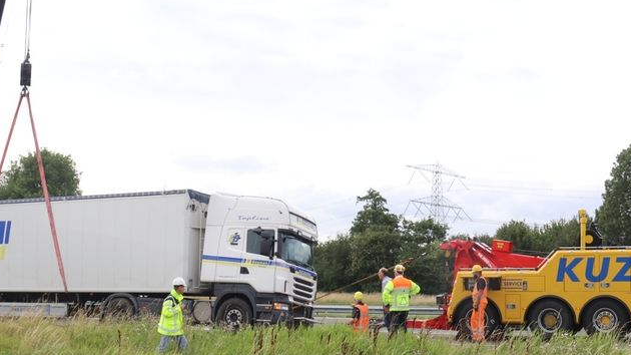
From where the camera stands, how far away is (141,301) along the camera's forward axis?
1927 centimetres

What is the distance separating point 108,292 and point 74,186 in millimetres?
44782

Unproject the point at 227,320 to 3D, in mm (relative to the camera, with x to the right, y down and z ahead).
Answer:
(-1926, 3159, 17936)

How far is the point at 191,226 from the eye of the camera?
62.2ft

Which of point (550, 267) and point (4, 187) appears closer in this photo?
point (550, 267)

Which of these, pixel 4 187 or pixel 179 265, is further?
pixel 4 187

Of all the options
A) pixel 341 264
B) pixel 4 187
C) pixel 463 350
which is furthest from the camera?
pixel 4 187

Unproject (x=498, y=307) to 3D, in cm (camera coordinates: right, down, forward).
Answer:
(377, 268, 1644)

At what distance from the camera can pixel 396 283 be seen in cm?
1455

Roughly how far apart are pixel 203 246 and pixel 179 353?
807 cm

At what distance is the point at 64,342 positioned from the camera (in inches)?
459

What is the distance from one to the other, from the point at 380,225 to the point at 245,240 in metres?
32.7

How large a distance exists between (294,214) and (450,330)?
4.48 meters

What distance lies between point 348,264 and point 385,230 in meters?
3.05

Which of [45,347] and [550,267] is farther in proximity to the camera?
[550,267]

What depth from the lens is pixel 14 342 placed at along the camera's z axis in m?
11.4

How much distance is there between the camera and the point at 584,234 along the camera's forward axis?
53.4 ft

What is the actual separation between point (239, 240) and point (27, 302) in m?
6.65

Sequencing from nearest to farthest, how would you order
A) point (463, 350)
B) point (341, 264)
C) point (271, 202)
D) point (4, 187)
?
point (463, 350)
point (271, 202)
point (341, 264)
point (4, 187)

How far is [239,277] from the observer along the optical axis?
18.0 m

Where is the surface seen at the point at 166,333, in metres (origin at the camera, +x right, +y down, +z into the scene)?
(-2.04, 2.15, 11.22)

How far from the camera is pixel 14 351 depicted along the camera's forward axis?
1090 cm

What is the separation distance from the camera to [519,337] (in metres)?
10.6
